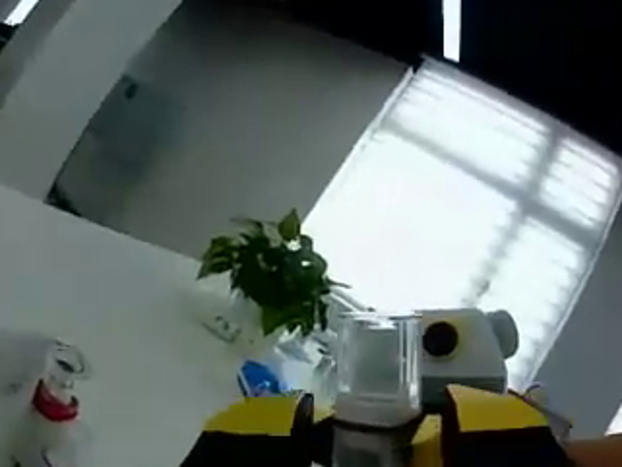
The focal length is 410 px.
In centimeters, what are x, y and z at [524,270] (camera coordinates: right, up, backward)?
(130.5, -24.5, -228.1)

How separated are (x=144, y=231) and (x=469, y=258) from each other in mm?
2275

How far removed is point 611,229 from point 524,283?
2.484ft

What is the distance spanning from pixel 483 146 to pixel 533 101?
534mm

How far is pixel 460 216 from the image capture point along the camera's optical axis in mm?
2446

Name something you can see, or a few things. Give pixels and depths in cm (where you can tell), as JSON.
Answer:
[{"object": "potted plant", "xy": [272, 278], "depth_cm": 103.8}, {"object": "white tube", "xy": [4, 404]}, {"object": "small red-collared bottle", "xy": [53, 423], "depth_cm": 24.0}]

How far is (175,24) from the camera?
331.5 cm

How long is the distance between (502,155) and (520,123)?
30.1 centimetres

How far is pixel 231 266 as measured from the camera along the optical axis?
110.0 centimetres

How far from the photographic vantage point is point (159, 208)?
2888 mm

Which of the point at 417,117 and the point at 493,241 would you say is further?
the point at 417,117

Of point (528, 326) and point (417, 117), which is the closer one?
point (528, 326)

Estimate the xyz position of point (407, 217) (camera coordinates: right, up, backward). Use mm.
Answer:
(606, 95, -2517)

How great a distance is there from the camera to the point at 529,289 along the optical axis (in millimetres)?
2247

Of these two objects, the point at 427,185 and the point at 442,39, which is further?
the point at 427,185

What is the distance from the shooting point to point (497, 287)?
7.543 feet

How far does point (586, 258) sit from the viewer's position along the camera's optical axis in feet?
7.208

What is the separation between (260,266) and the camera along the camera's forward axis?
106.8cm
